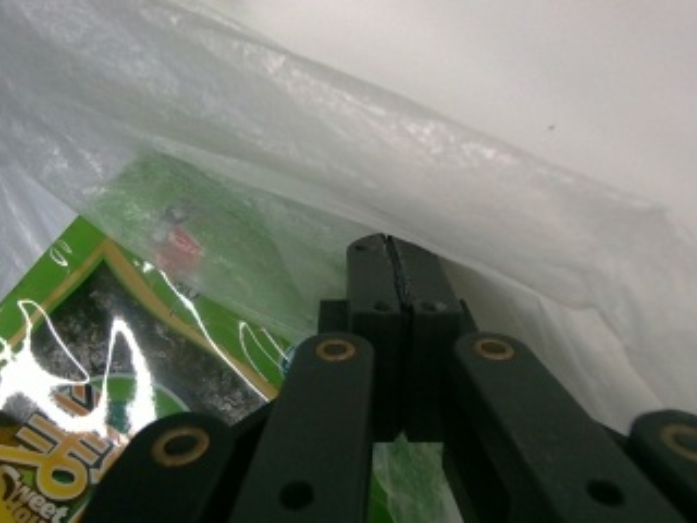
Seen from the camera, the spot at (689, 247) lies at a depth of 10 centimetres.
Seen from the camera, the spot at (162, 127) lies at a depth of 13 centimetres.
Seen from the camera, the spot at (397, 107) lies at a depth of 11 centimetres.
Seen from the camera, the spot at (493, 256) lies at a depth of 10 centimetres.
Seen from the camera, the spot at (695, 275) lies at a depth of 9 centimetres.
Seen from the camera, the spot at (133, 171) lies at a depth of 12 centimetres.
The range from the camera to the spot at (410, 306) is 8 centimetres.
